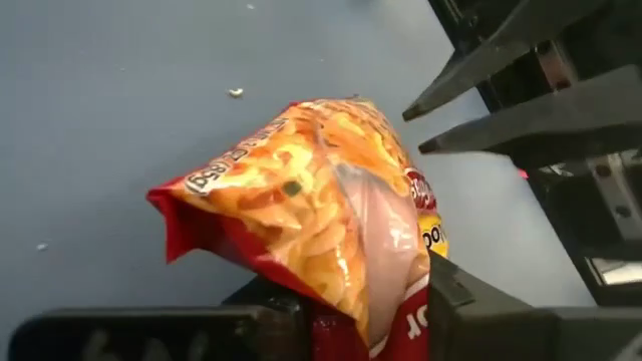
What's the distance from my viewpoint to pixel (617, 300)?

I'd estimate 480 millimeters.

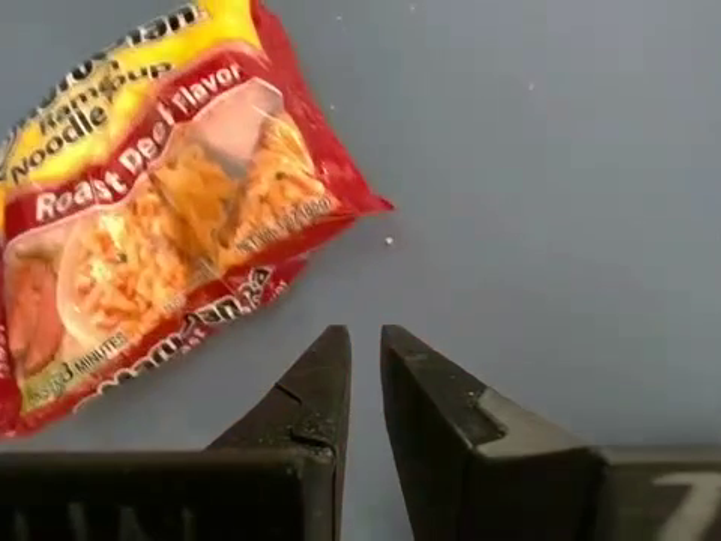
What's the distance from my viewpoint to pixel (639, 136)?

I'd estimate 175 millimeters.

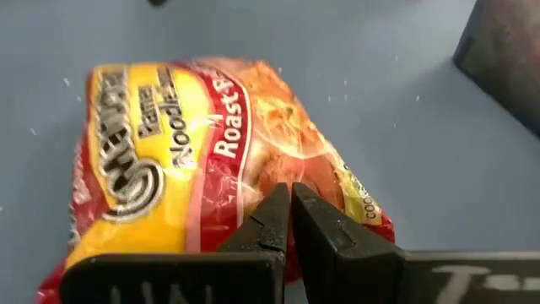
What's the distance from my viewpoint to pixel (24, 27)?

I'd estimate 236 millimeters.

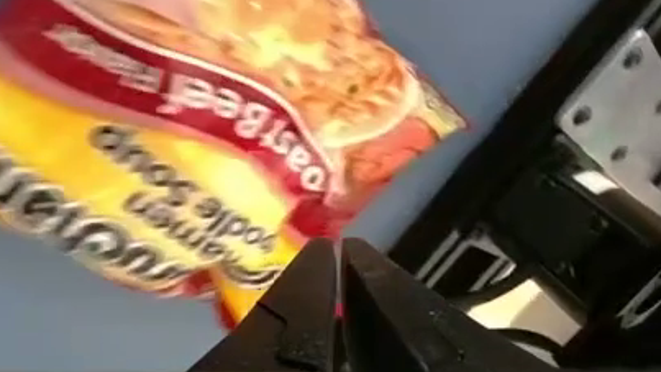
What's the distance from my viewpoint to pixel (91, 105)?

I'd estimate 115 millimeters.

